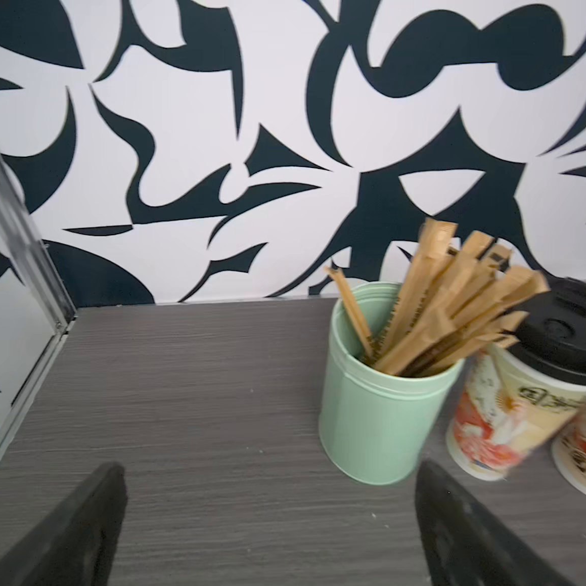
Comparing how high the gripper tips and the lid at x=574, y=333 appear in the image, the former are lower.
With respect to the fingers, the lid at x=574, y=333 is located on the right.
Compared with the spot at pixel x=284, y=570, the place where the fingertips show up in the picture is higher.
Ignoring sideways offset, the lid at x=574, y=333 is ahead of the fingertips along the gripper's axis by 5 inches.
